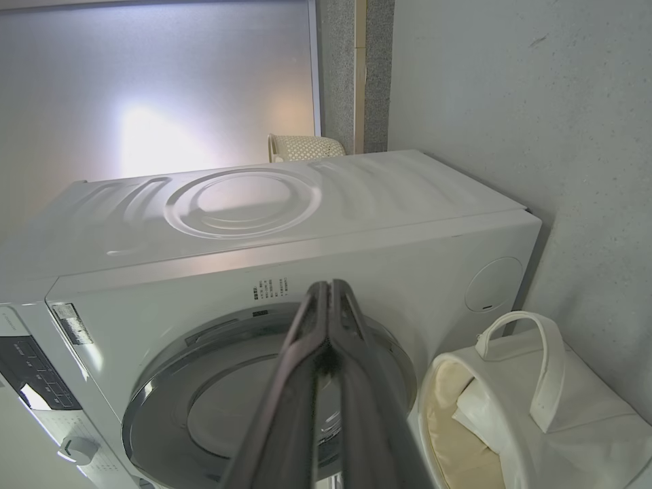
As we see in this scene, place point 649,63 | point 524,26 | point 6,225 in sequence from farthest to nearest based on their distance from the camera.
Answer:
point 6,225 → point 524,26 → point 649,63

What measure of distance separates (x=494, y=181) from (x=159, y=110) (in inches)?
45.86

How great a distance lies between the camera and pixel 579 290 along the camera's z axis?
0.51m

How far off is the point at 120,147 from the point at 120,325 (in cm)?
105.8

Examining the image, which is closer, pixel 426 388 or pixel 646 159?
pixel 646 159

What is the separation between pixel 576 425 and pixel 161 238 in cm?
60.3

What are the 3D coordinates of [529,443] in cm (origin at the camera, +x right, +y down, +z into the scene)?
(23.9, 23.4, 38.1)

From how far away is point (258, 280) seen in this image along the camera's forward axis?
453 mm

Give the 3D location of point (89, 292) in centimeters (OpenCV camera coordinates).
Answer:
(-28.9, 5.9, 40.4)

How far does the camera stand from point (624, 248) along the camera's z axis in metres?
0.44

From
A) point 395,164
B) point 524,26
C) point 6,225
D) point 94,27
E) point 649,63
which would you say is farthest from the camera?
point 6,225

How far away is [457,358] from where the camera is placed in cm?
48.8

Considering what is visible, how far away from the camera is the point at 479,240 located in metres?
0.52

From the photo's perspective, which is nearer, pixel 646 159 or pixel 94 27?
pixel 646 159

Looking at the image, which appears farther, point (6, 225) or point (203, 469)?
point (6, 225)

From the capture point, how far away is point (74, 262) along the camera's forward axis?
1.469 ft

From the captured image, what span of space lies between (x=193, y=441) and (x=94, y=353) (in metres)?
0.27

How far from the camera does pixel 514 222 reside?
0.53 m

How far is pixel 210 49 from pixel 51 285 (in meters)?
1.08

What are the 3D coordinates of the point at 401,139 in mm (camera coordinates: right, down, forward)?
(234, -329, 1040)

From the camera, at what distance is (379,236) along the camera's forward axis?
0.49 m

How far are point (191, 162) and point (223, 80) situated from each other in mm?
342

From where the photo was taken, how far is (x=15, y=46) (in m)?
1.02
